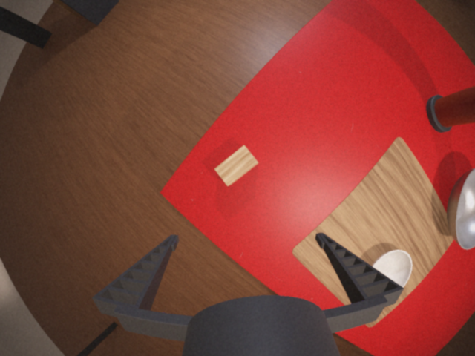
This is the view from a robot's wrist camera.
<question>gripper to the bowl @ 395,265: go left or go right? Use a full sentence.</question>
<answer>Relative to the end effector, the bowl @ 395,265 falls on the right.</answer>
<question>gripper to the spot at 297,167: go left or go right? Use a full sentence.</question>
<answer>Relative to the end effector, the spot at 297,167 falls on the right.</answer>
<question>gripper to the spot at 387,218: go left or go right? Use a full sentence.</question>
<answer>Relative to the end effector, the spot at 387,218 falls on the right.</answer>
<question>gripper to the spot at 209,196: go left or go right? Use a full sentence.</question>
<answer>Relative to the end effector, the spot at 209,196 falls on the left.</answer>
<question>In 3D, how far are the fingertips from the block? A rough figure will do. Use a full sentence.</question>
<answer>The block sits 22cm from the gripper's fingertips.</answer>
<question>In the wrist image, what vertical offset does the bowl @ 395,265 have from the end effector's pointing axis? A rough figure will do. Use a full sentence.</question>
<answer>According to the wrist camera, the bowl @ 395,265 sits relative to the claw's center line at 20cm down.</answer>
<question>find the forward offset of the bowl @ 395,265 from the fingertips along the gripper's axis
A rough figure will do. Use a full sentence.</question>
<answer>Counting only the direction the gripper points, the bowl @ 395,265 is ahead of the jaw tips by 14cm.</answer>
